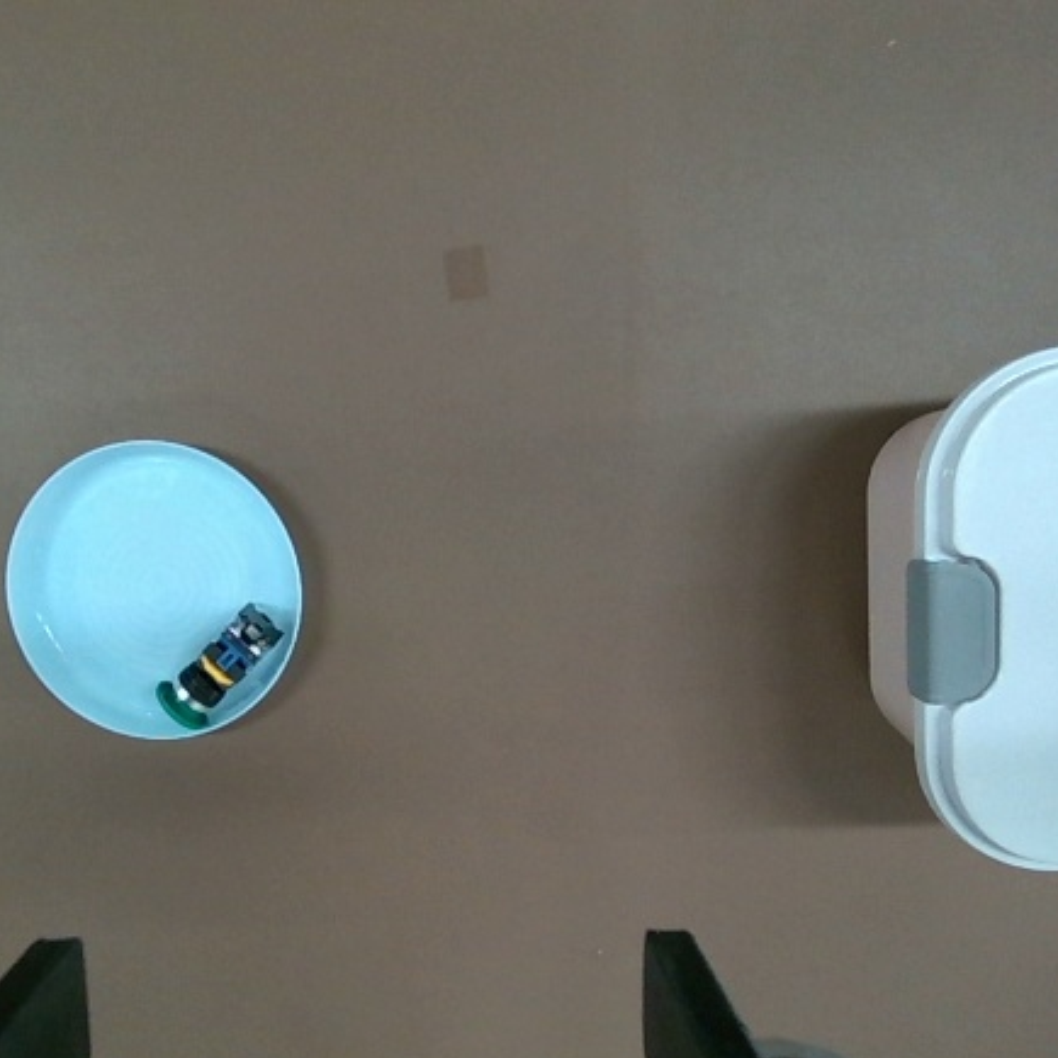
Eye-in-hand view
the light blue plate_width (inches): 7.3
estimated depth of the light blue plate (inches): 23.2
